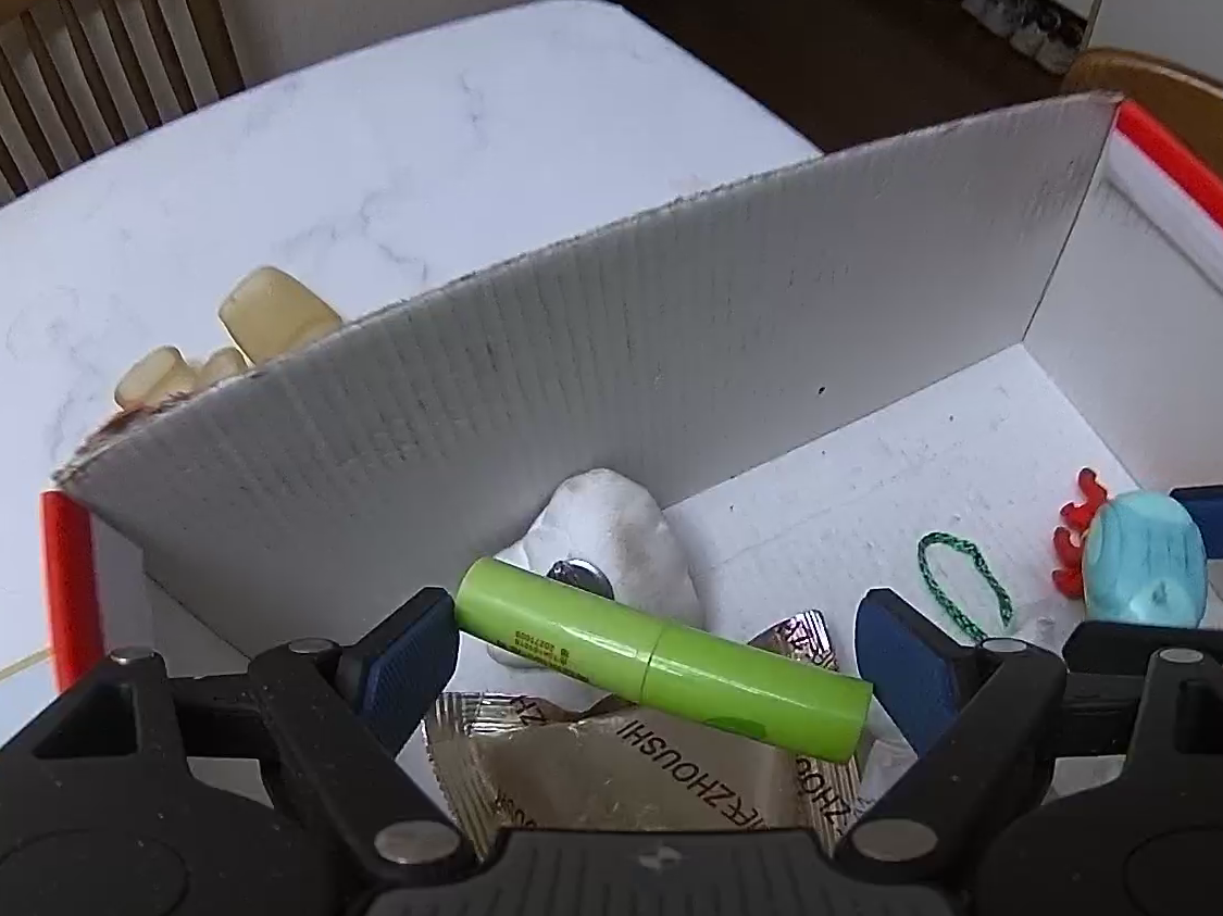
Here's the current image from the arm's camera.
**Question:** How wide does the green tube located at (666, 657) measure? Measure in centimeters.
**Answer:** 1.6 centimeters

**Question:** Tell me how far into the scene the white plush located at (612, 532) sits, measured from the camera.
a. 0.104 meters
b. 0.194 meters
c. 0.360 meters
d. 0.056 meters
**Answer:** b

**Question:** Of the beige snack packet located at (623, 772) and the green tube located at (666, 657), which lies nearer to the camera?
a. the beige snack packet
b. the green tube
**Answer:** b

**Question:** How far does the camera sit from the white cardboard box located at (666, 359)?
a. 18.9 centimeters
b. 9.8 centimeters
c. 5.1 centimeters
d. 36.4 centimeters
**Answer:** a

